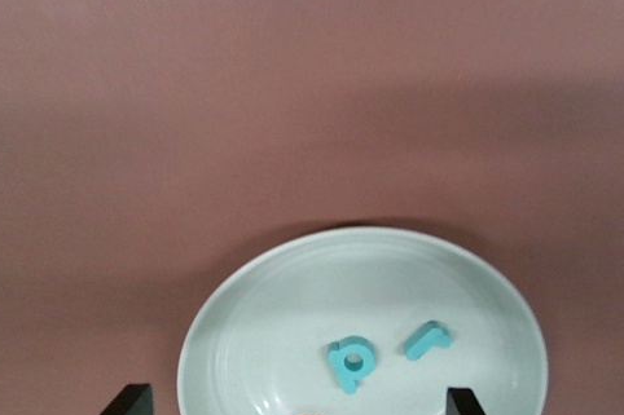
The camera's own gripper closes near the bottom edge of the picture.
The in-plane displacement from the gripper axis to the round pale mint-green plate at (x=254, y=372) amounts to 3.6cm left and 4.5cm down.
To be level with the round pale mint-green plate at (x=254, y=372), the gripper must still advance 12.1cm.
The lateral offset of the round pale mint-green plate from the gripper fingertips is 3.6cm left.
